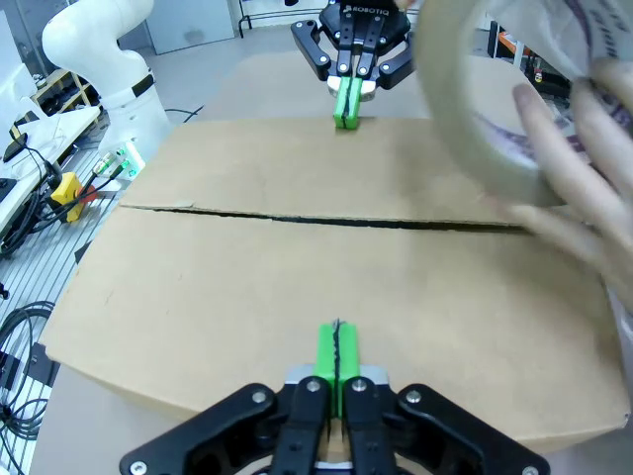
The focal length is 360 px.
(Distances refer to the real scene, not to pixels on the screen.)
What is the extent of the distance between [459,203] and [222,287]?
0.157 meters

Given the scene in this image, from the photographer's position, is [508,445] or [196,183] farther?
[196,183]

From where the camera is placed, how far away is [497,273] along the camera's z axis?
180mm

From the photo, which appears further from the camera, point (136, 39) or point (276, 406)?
point (136, 39)

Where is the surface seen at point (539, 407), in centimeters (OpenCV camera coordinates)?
(10.4, 7.5, 12.9)

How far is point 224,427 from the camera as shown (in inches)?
3.22

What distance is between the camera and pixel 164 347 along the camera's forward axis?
0.564 feet

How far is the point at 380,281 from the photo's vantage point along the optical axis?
187 millimetres

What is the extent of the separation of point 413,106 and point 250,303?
424mm

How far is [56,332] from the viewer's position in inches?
7.04

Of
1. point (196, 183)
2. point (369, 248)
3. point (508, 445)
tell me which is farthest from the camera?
point (196, 183)

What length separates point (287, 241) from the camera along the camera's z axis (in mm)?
212

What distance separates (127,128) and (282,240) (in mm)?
564

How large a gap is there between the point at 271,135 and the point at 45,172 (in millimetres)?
761

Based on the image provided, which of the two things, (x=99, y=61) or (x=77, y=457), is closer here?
(x=77, y=457)

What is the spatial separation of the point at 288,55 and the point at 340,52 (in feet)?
1.558

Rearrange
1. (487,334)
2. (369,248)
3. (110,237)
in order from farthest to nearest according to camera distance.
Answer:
(110,237)
(369,248)
(487,334)

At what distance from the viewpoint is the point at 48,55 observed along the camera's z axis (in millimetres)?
387

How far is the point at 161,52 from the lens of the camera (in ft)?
11.476

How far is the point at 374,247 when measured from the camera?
202mm

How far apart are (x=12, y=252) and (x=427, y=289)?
809mm

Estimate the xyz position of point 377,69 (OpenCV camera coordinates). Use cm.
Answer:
(5.0, -14.5, 26.2)

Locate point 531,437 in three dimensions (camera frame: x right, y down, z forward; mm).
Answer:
(98, 87, 123)
